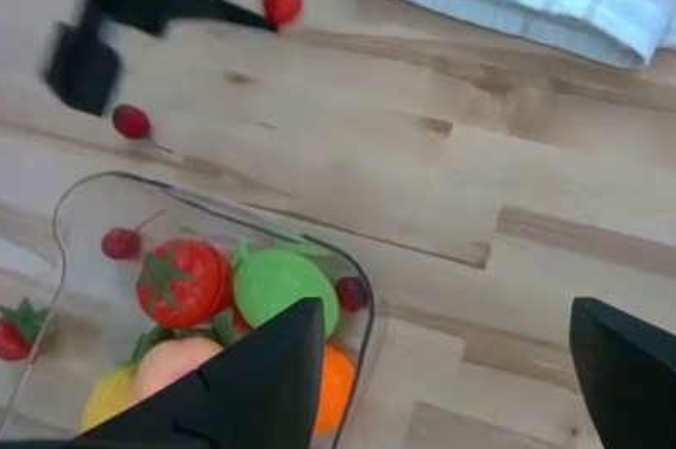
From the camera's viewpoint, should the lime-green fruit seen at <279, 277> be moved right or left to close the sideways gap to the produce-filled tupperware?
left
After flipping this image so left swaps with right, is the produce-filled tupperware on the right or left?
right
